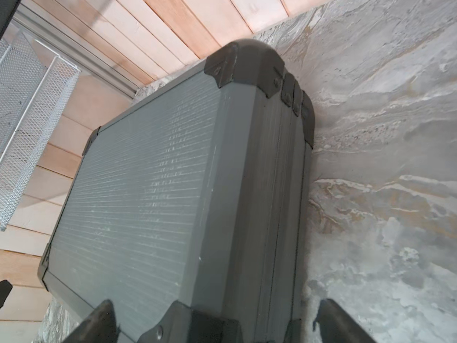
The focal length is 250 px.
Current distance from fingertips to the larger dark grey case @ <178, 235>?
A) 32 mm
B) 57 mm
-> B) 57 mm
